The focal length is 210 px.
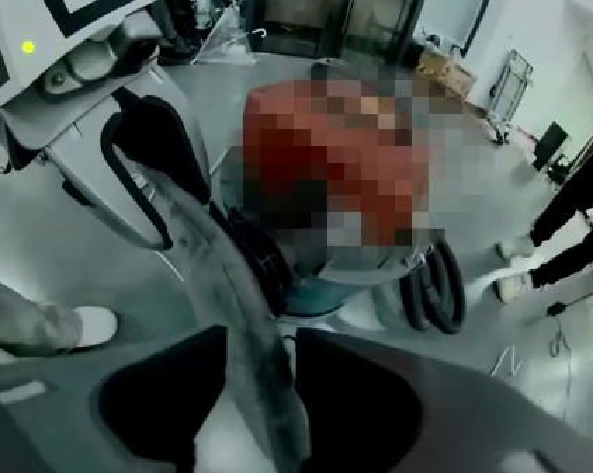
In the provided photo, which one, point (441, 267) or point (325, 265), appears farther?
point (441, 267)

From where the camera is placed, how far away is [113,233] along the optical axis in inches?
19.49

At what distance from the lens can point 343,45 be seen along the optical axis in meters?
1.761

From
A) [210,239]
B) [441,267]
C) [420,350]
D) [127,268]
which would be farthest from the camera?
[441,267]

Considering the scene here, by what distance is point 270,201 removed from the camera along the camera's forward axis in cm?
18.8

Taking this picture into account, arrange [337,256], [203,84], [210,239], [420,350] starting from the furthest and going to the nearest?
1. [203,84]
2. [420,350]
3. [337,256]
4. [210,239]

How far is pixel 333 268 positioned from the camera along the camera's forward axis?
0.678ft

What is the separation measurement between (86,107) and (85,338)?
56.1 centimetres

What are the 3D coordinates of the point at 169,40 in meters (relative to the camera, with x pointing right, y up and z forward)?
(-0.938, 1.567, 1.085)

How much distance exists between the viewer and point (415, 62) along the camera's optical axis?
77.20 inches

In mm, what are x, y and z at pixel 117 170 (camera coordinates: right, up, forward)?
(-96, 35, 86)

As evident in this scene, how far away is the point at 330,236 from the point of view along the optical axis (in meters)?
0.181

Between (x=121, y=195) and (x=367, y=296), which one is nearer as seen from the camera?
(x=121, y=195)

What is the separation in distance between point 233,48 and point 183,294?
74.80 inches

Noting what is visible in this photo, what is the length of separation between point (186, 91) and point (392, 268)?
4.632 feet

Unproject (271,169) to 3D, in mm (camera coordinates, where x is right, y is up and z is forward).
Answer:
(-20, 59, 178)

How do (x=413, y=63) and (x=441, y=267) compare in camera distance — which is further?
(x=413, y=63)

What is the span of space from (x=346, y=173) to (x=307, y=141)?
0.038 metres

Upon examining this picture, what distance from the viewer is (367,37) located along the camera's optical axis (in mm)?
1696

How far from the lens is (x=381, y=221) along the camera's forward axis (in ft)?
0.608

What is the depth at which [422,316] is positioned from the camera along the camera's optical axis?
461mm

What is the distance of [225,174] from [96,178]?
0.168 meters

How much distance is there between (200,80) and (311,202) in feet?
5.024
